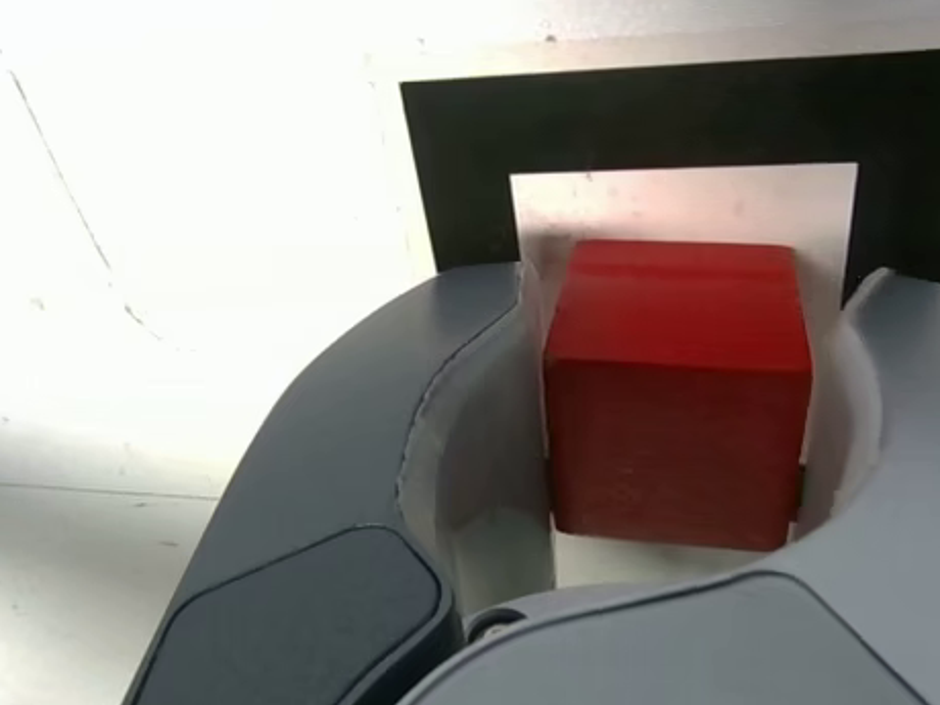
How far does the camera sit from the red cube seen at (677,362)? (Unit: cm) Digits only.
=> 11.7
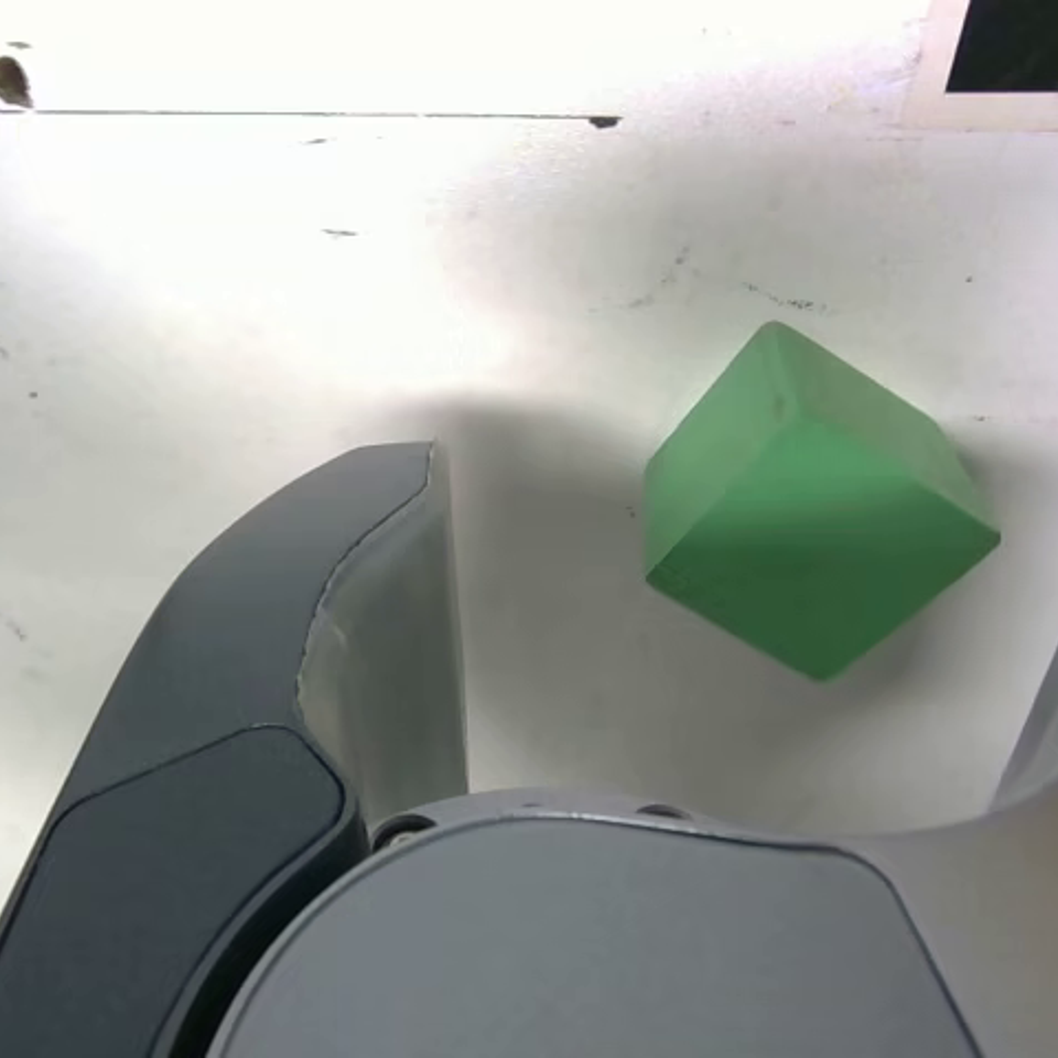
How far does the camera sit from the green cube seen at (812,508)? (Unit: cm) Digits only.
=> 13.3
